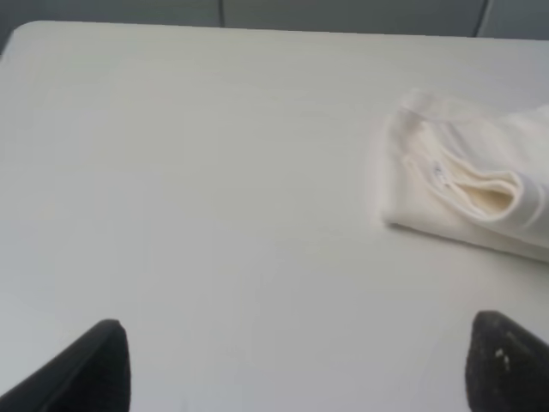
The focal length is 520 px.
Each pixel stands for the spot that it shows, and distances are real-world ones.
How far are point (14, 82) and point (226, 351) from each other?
0.38m

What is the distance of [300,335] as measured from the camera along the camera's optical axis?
0.40 metres

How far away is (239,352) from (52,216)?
0.20 metres

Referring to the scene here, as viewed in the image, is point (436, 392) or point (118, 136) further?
point (118, 136)

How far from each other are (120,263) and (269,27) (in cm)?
49.5

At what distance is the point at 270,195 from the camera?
0.49m

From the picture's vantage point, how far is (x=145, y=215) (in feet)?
1.51

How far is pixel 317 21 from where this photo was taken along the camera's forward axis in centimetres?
77.8

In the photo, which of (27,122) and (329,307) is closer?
(329,307)

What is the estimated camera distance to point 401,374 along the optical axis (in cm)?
38.4

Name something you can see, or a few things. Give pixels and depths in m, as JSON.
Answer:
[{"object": "towel", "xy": [467, 190], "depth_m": 0.450}]

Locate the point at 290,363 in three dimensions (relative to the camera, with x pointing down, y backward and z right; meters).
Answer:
(0.117, -0.382, 0.012)

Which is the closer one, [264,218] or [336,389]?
[336,389]

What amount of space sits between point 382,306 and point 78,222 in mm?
265

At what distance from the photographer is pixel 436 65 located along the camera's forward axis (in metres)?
0.64

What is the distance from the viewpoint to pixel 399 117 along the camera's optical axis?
0.55 meters

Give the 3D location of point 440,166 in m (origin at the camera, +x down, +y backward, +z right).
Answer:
(-0.034, -0.486, 0.155)

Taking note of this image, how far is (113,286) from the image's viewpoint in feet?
1.36
